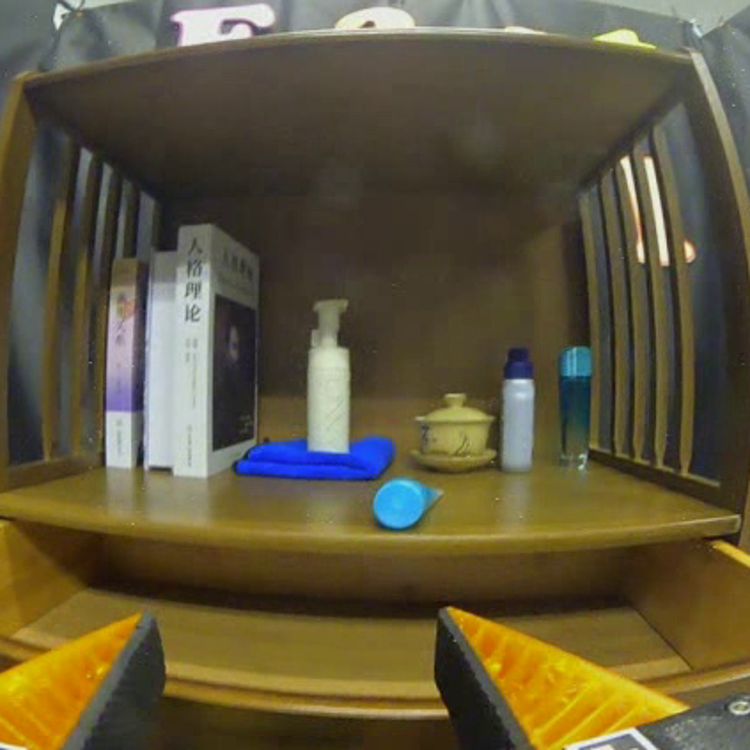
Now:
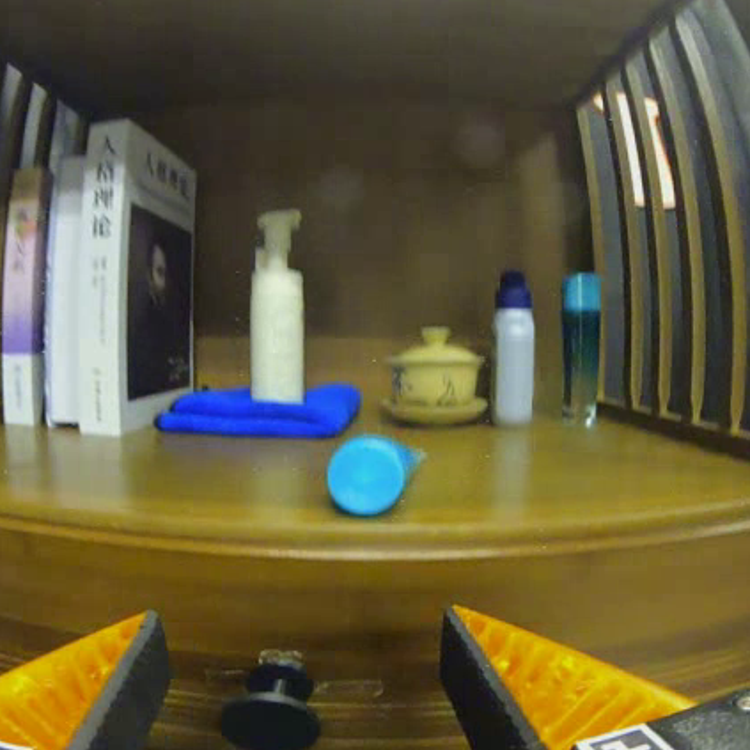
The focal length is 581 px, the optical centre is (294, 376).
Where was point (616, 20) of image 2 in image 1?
[604, 130]
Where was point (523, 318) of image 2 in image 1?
[526, 385]
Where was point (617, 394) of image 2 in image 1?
[605, 443]
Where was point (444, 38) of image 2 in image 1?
[463, 149]
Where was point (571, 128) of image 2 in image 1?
[574, 217]
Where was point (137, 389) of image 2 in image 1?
[219, 441]
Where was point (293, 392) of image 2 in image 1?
[341, 444]
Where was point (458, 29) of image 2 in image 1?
[475, 142]
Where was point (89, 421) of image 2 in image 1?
[181, 466]
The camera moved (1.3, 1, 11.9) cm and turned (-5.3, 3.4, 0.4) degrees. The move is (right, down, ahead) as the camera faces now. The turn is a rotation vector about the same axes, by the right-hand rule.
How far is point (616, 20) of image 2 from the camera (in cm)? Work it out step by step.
Same point in image 1: (604, 130)
Lens distortion: too large to triangulate
Estimated depth ≈ 31.5 cm
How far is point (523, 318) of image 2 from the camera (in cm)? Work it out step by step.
Same point in image 1: (526, 385)
Lens distortion: too large to triangulate
Estimated depth ≈ 42.3 cm
